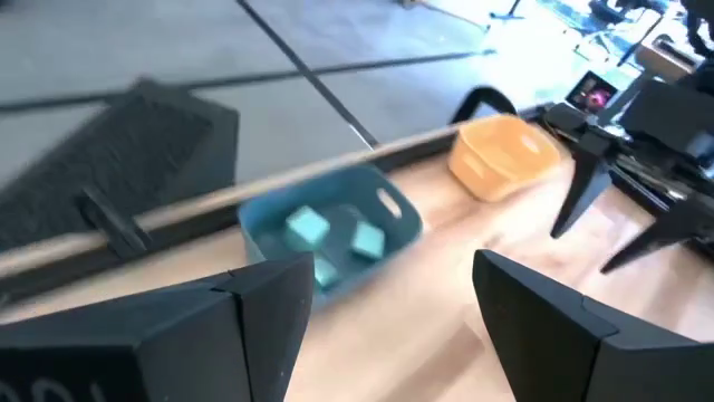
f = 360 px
Q1. How far is the teal tray located at (x=336, y=228) from my fingertips?
A: 27.3cm B: 52.3cm C: 100.3cm
A1. A

